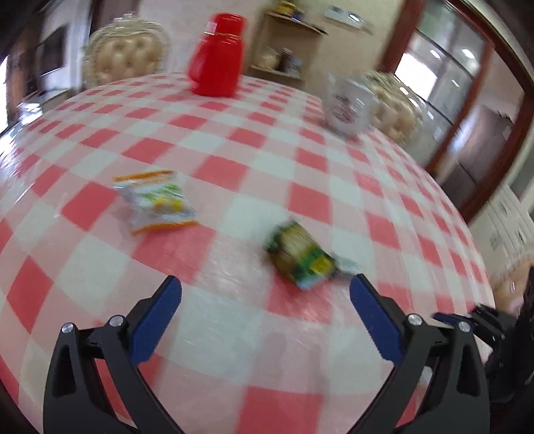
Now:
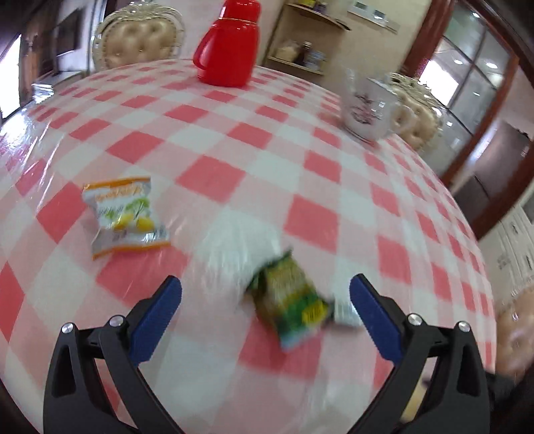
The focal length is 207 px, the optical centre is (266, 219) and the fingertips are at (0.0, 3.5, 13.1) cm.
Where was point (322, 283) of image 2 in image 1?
[325, 245]
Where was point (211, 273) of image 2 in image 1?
[234, 242]
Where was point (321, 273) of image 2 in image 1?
[323, 238]
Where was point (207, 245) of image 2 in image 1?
[228, 222]
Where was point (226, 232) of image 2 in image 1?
[242, 212]
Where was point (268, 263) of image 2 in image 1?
[281, 229]
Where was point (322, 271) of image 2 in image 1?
[323, 237]
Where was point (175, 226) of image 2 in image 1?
[199, 209]
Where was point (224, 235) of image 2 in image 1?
[241, 214]
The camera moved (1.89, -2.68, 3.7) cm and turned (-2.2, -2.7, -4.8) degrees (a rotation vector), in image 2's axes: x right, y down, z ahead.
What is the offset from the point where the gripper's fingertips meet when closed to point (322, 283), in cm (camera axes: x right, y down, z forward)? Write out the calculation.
In image 1: (325, 245)
Lens distortion: small
With the camera's turn undone = (325, 245) rotated by (2.2, 2.7, 4.8) degrees = (333, 243)
Disparity in y = 243 - 283 = -40 px
Pixels from centre = 243 - 219 = 24 px
Depth = (focal length * move down - pixels from centre * move ahead) / disparity = (207 * (-2.68) - 24 * 3.7) / (-40) = (-554.76 - 88.8) / (-40) = -643.56 / (-40) = 16.1 cm
Right of the camera: about 4.7 cm
Down from the camera: about 5.3 cm
Offset = (right, down, depth) - fingertips = (4.7, 5.3, 16.1) - (0.0, 3.5, 13.1) = (4.7, 1.8, 3.0) cm
Is that point where the fingertips would close? no
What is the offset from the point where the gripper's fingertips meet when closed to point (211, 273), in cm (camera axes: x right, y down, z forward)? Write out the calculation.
In image 1: (234, 242)
Lens distortion: small
With the camera's turn undone = (234, 242) rotated by (2.2, 2.7, 4.8) degrees = (243, 232)
Disparity in y = 232 - 273 = -41 px
Pixels from centre = 232 - 219 = 13 px
Depth = (focal length * move down - pixels from centre * move ahead) / disparity = (207 * (-2.68) - 13 * 3.7) / (-41) = (-554.76 - 48.1) / (-41) = -602.86 / (-41) = 14.7 cm
Right of the camera: about -4.1 cm
Down from the camera: about 4.0 cm
Offset = (right, down, depth) - fingertips = (-4.1, 4.0, 14.7) - (0.0, 3.5, 13.1) = (-4.1, 0.5, 1.6) cm
Is that point where the fingertips would close? maybe
